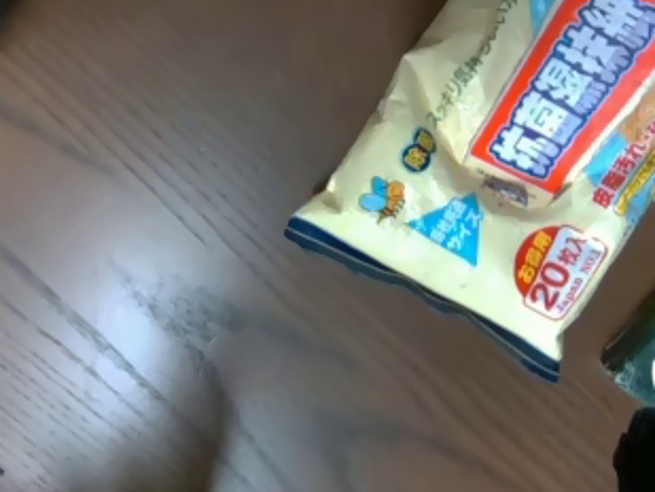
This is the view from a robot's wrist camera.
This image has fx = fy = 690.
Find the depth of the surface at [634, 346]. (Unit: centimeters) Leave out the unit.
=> 31.5
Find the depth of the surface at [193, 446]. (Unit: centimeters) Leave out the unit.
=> 34.7
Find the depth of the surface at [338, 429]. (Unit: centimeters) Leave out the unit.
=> 34.3
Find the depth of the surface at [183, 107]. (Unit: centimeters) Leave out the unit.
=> 30.8
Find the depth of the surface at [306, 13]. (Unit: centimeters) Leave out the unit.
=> 29.9
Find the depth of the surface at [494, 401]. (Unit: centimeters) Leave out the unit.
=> 33.9
